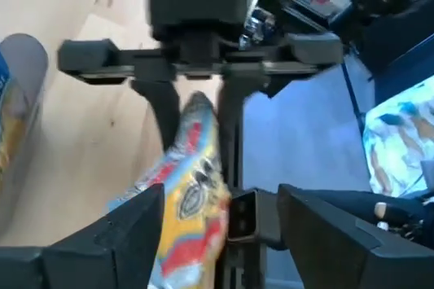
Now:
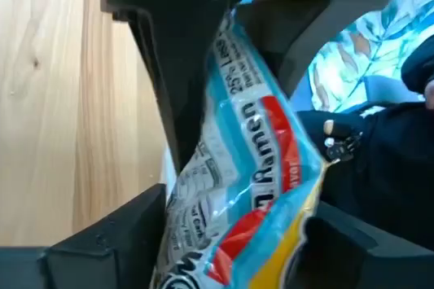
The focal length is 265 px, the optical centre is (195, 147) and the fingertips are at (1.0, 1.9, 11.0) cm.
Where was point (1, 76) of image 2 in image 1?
[89, 131]
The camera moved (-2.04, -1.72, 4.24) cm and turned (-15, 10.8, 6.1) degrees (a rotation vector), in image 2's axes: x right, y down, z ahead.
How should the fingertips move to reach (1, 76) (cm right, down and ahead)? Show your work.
Same point in image 1: (89, 131)
Lens distortion: small, but the shift is too small to rely on once the turn is undone
Depth ≈ 17.4 cm
Right of the camera ≈ -12.9 cm
Down from the camera ≈ -4.7 cm
Offset = (right, down, depth) - fingertips = (-12.9, -4.7, 17.4) - (1.0, 1.9, 11.0) = (-13.9, -6.6, 6.4) cm
Between the fingers? no
